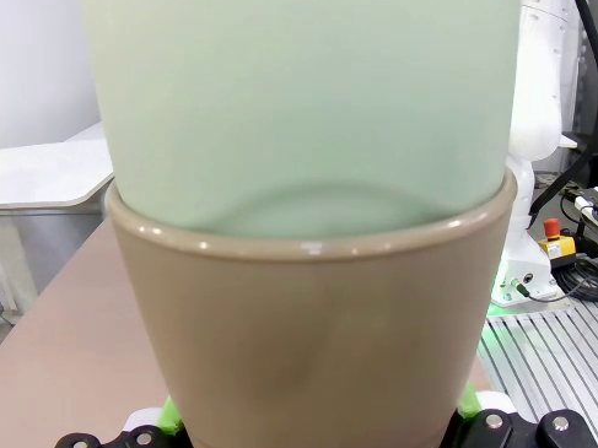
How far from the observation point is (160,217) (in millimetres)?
69

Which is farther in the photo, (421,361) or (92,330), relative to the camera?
(92,330)

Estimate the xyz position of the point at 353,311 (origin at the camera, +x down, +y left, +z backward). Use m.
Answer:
(0.013, -0.008, -0.067)

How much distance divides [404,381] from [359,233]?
0.031 metres

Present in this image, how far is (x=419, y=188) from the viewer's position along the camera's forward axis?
6.6 centimetres

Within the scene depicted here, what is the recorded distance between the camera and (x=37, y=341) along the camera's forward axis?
0.492 m

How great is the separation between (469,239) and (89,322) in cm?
57.1

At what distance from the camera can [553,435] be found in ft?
0.269

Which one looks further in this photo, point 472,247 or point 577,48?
point 577,48

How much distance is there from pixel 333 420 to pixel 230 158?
5.1 cm

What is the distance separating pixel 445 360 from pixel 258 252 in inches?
1.72

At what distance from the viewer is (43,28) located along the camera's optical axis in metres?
1.816

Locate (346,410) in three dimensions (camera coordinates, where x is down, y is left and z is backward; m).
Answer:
(0.034, -0.009, -0.077)

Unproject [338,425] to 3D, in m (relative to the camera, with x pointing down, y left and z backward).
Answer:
(0.038, -0.008, -0.079)

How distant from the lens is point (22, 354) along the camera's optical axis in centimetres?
46.8

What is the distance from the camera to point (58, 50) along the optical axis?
197.9cm

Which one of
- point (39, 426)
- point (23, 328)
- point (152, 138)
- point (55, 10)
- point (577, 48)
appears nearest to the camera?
point (152, 138)

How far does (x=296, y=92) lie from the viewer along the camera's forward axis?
58mm

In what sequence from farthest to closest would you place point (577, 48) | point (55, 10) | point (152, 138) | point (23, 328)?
1. point (577, 48)
2. point (55, 10)
3. point (23, 328)
4. point (152, 138)

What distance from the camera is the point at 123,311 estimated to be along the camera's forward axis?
0.561 m

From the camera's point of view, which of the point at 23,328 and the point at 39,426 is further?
the point at 23,328

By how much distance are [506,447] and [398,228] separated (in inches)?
2.44

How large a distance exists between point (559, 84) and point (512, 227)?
276 mm
